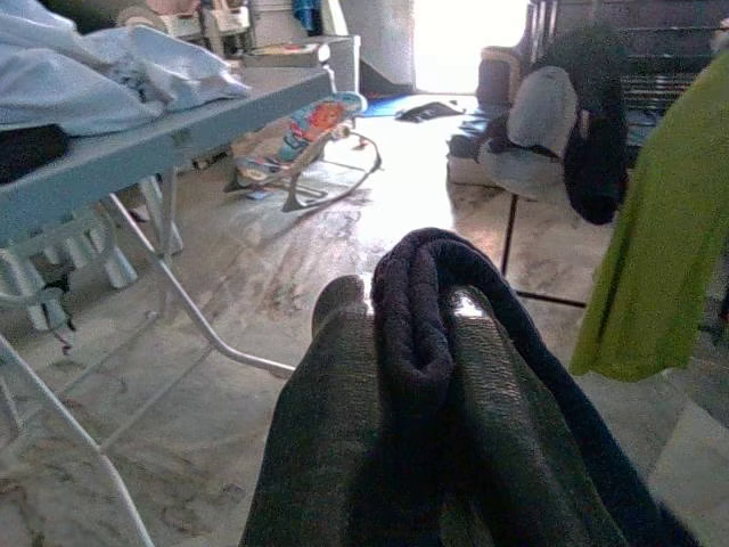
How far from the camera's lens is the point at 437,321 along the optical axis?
0.070 m

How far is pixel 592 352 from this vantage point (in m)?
0.852

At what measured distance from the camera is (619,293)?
77.6cm

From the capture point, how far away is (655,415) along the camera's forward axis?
40.71 inches

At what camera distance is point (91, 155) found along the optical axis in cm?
46.6

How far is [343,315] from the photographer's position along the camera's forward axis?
0.238 feet

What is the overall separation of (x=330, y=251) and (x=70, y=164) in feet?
3.947

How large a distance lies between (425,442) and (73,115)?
1.881ft

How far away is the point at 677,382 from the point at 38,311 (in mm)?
1723

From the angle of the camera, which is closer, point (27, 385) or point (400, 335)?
point (400, 335)

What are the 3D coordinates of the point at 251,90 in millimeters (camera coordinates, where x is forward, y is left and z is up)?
(692, 176, 271)

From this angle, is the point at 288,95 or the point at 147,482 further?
the point at 147,482

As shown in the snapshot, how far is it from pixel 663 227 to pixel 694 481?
0.538 metres

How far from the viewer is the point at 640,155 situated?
0.680 m

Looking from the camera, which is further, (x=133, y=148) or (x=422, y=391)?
(x=133, y=148)

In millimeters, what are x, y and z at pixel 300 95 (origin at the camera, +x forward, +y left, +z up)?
(730, 108, 278)

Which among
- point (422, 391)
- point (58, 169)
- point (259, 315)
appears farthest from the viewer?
point (259, 315)

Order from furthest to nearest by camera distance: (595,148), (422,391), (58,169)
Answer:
(595,148) > (58,169) > (422,391)

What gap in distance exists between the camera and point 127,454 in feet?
3.294

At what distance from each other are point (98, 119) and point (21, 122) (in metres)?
0.076

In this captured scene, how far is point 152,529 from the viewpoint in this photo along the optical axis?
0.872 meters

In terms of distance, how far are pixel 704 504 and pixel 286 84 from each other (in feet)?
3.468

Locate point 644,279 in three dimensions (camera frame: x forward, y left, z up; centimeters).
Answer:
(78.2, -46.6, -1.4)
